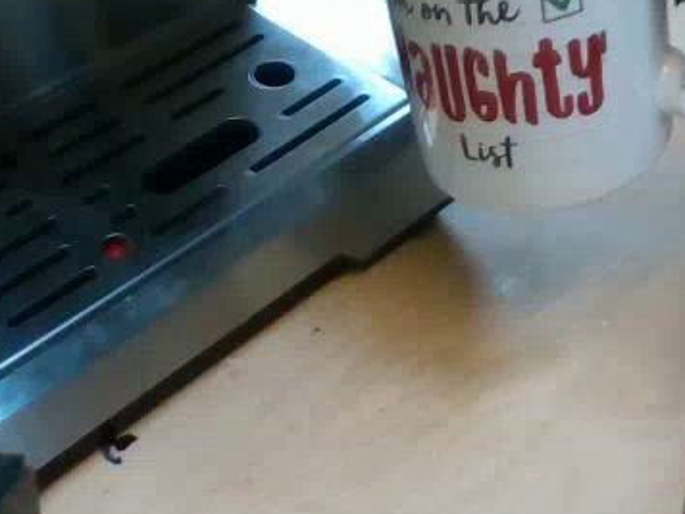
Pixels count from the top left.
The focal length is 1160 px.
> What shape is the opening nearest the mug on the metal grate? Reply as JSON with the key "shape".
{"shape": "round"}
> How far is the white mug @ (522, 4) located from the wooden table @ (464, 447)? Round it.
0.18 m
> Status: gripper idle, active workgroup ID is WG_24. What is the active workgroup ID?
The active workgroup ID is WG_24.
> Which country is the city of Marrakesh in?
Marrakesh is in Morocco.
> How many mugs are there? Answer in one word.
One
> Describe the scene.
A metal drip tray with a slotted top sits on a light wooden surface, with a small red piece showing through the grate. Beside it is a white mug with red and black lettering. A few dark specks lie on the wood.
